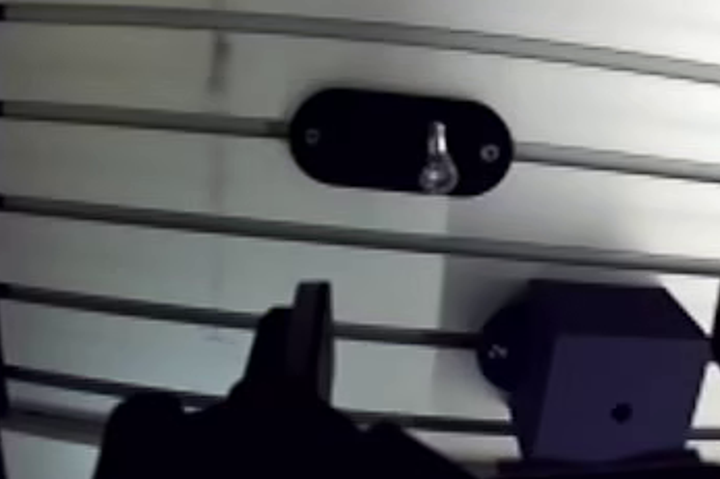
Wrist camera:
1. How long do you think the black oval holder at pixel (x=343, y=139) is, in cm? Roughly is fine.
11
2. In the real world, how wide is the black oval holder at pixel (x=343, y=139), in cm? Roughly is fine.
5
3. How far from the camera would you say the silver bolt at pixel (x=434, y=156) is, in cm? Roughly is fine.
35
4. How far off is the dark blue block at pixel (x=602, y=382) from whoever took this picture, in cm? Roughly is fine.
33
